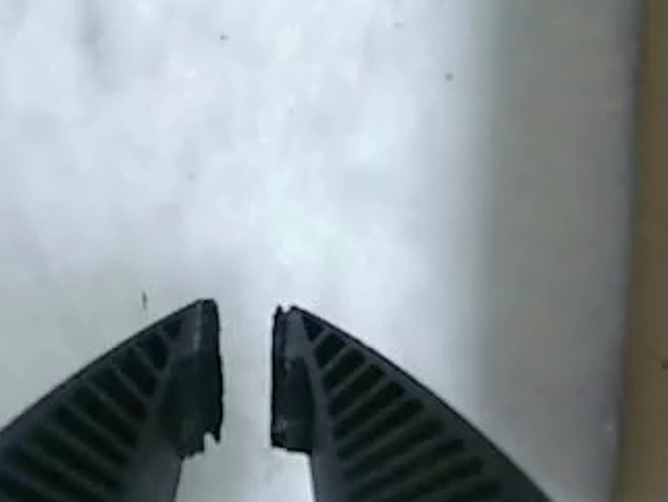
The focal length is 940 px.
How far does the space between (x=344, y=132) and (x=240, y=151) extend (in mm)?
20

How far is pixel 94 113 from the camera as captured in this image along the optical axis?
169 mm

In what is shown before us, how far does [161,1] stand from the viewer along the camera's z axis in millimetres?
172

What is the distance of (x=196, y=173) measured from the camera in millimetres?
172

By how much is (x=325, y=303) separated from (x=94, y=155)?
5.0 cm

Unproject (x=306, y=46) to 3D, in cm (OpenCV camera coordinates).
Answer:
(-0.5, -3.9, 17.6)

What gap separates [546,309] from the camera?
0.590 feet

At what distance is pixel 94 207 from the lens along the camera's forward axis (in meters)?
0.169

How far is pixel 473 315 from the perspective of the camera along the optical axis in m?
0.178

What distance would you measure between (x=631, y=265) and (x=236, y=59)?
0.086 metres

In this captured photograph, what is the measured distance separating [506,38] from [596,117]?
2.3 cm

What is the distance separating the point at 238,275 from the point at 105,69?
4.5 cm

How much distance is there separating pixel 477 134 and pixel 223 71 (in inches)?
1.96

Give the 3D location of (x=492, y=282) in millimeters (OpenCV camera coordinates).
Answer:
(30, 6, 179)

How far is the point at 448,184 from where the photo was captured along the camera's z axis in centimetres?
17.9

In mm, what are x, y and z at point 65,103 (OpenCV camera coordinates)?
(-49, -27, 169)

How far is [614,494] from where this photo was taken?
0.180 meters

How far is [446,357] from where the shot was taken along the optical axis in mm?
177
